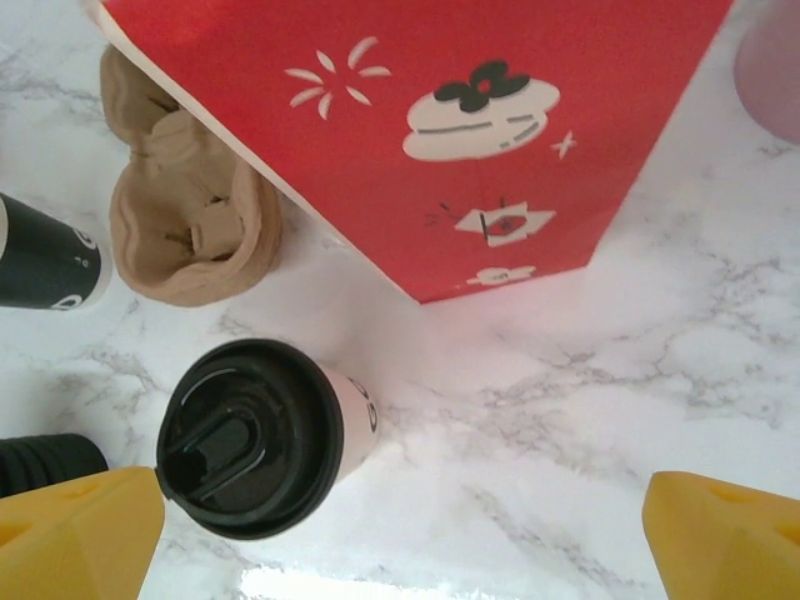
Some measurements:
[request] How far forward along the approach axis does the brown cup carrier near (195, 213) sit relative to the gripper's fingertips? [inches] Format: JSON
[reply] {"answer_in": 10.7}
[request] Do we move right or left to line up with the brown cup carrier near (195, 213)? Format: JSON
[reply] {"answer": "left"}
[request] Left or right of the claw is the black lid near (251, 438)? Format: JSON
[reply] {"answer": "left"}
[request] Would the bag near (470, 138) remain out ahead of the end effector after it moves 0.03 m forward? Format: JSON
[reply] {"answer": true}
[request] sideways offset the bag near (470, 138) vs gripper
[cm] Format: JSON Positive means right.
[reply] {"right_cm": 1.7}
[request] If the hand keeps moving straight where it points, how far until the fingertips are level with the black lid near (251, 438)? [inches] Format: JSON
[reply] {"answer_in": 3.7}
